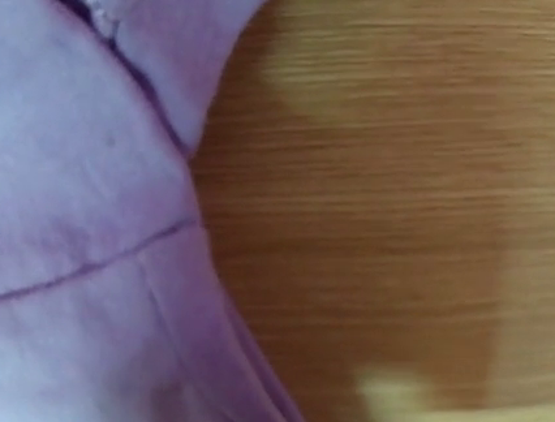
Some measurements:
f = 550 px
Say the depth of pixel (278, 145). [centimetres] Number only.
9.1

the depth at pixel (483, 220) in centimetres? Number only.
9.1

What's the camera's distance to pixel (430, 336) in centimetres? Number only.
9.8

Between pixel (483, 220) and pixel (486, 150), how far is it in centimetres? Number only.
1.2

How far off is pixel (24, 322) from whoever took this picture in centimetres? Number only.
8.9

